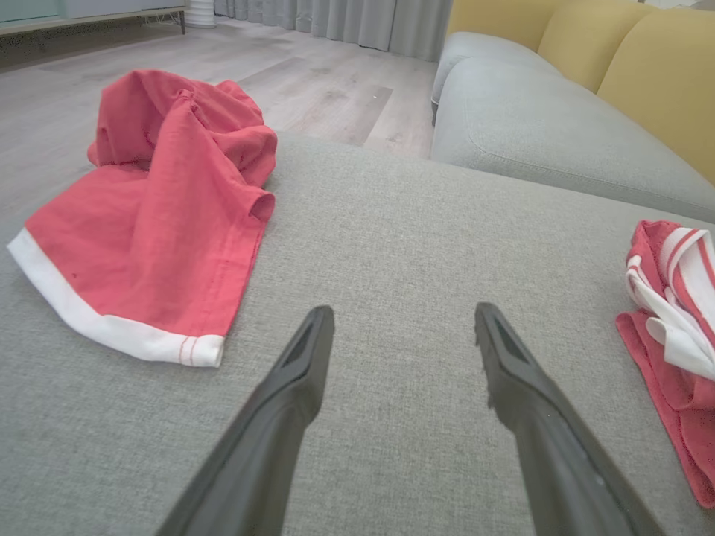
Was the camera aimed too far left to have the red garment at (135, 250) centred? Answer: no
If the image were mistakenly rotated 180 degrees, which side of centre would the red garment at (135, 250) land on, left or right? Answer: right
